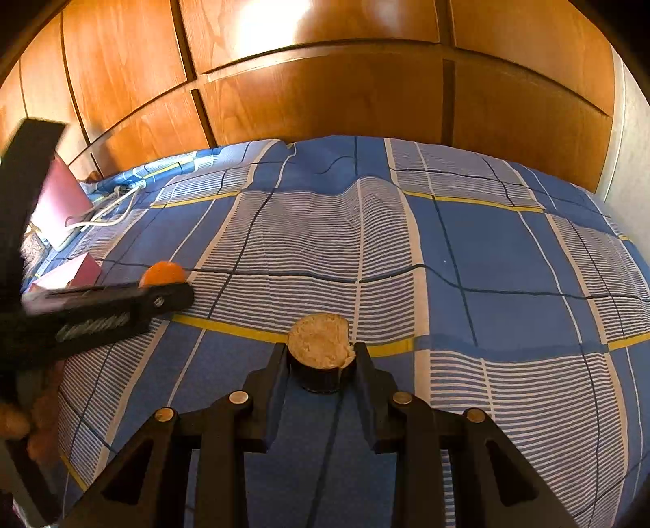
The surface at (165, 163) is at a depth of 37.8 centimeters.
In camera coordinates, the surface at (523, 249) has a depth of 15.4 centimeters.
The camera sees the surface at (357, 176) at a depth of 21.5 centimeters.
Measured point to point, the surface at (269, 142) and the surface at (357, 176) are 17.1 centimeters apart.
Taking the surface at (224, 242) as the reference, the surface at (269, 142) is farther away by 9.8 centimeters.
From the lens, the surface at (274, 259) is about 18.1 centimeters away.
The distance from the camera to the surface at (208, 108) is 31.1 centimeters.
